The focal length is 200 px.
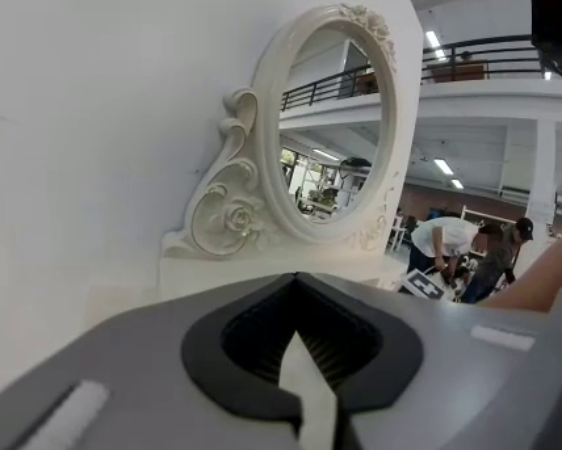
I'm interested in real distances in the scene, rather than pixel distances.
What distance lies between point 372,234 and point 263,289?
0.65 m

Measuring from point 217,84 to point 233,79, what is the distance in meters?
0.03

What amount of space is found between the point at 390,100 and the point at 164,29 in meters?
0.68

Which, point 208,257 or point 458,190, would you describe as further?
point 458,190

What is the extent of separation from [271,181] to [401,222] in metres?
5.48

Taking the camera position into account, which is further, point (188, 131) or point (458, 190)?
point (458, 190)

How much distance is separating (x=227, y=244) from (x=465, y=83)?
10.227ft

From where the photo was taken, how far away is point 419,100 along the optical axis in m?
2.05

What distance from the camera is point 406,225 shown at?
4760mm

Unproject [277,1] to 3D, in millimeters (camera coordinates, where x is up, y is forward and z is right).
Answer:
(488, 269, -17)

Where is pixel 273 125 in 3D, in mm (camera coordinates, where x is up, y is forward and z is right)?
(183, 334, -15)

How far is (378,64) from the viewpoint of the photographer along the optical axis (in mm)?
463

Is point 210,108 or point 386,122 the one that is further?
point 386,122

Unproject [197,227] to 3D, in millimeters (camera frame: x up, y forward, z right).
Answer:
(-8, 340, -145)

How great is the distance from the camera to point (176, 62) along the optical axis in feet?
0.82

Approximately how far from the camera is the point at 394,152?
1.967 ft

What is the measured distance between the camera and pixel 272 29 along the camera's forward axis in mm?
296

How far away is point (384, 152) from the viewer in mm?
606

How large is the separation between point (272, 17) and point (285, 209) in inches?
16.96

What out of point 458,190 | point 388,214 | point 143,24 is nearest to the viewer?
point 143,24

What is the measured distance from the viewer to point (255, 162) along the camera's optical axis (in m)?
0.35

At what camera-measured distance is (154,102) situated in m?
0.26

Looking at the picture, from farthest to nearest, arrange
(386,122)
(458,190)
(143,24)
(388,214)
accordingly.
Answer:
1. (458,190)
2. (388,214)
3. (386,122)
4. (143,24)
